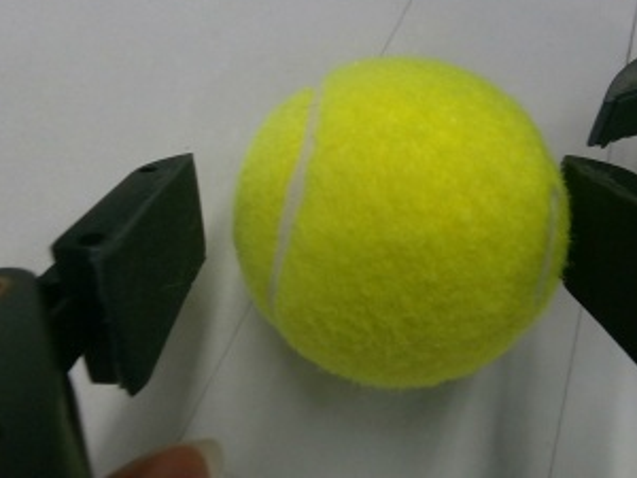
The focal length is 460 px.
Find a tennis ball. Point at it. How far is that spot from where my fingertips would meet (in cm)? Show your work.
Where the fingertips would meet: at (366, 203), depth: about 10.8 cm
Tennis ball: at (402, 217), depth: about 6.8 cm
Forward = object depth - fingertip depth = 6.8 - 10.8 = -4.0 cm
Right of the fingertips: about 0.4 cm
Down from the fingertips: about 0.4 cm
Distance = sqrt(forward^2 + right^2 + down^2) = sqrt((-4.0)^2 + 0.4^2 + 0.4^2) = 4.0 cm
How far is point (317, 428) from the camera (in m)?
0.11
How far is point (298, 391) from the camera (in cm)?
11.4
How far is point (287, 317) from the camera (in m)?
0.08
